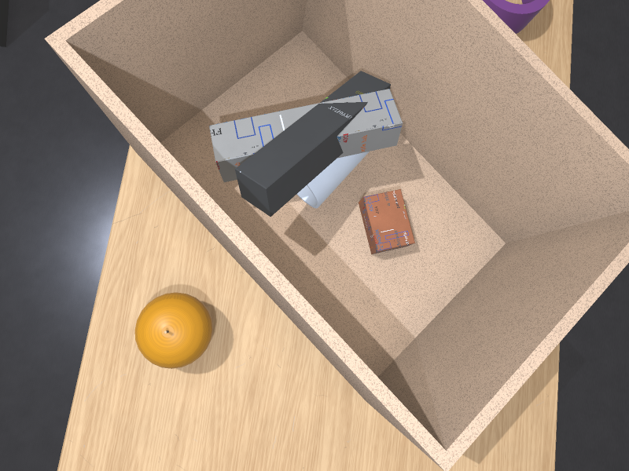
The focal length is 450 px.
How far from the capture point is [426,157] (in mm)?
540

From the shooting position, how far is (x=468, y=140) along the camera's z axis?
45.5 cm

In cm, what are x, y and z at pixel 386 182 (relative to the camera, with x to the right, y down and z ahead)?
(8.6, -6.4, 53.4)

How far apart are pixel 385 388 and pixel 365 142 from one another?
24.7 centimetres

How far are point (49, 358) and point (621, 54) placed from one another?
2.134 metres

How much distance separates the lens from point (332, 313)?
502 mm

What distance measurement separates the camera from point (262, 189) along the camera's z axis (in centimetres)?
37.8

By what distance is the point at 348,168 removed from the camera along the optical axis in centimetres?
48.3

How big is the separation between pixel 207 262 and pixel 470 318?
0.282m

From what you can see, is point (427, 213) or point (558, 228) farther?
point (427, 213)

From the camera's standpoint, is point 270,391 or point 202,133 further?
point 202,133

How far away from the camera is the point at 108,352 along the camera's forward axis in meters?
0.471

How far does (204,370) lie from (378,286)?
213 millimetres

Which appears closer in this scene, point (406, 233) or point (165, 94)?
point (165, 94)

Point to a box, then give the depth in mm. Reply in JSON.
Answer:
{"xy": [302, 148], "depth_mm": 399}

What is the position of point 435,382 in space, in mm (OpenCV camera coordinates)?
(101, 123, 371)

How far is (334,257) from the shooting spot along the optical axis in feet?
1.681

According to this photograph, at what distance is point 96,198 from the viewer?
1.318m
